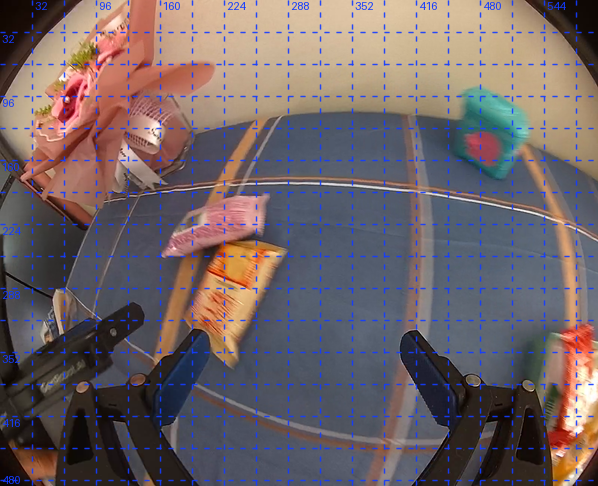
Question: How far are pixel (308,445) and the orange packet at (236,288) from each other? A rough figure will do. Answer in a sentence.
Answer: A string stretched from pixel (308,445) to the orange packet at (236,288) would measure 14 centimeters.

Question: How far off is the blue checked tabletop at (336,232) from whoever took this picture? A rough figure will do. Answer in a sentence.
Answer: The blue checked tabletop at (336,232) has a depth from the camera of 20 centimeters.

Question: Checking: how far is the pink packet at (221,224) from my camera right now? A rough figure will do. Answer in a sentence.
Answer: The depth of the pink packet at (221,224) is 18 centimeters.

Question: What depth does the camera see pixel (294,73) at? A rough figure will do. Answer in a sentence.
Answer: The camera's distance to pixel (294,73) comes out to 26 centimeters.

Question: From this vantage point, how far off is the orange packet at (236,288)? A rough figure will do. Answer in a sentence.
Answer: The camera is separated from the orange packet at (236,288) by 17 centimeters.

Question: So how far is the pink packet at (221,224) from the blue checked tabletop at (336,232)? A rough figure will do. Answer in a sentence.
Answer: distance from the pink packet at (221,224) to the blue checked tabletop at (336,232) is roughly 10 centimeters

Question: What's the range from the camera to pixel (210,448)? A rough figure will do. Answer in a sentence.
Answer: Looking through the camera, pixel (210,448) is about 15 centimeters away.

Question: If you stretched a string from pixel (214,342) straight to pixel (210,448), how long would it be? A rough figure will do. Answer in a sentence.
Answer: The direct distance between pixel (214,342) and pixel (210,448) works out to 11 centimeters.

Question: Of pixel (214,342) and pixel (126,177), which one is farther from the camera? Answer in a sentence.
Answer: Seen from the camera, of pixel (126,177) and pixel (214,342) the further one is pixel (126,177).

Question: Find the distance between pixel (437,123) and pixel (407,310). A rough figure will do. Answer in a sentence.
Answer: Pixel (437,123) and pixel (407,310) sit about 27 centimeters from each other.

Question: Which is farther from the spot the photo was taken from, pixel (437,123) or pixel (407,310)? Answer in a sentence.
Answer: Of pixel (437,123) and pixel (407,310), the more distant from the viewpoint is pixel (437,123).

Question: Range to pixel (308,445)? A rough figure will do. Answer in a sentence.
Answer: The scene depth at pixel (308,445) is 14 centimeters.

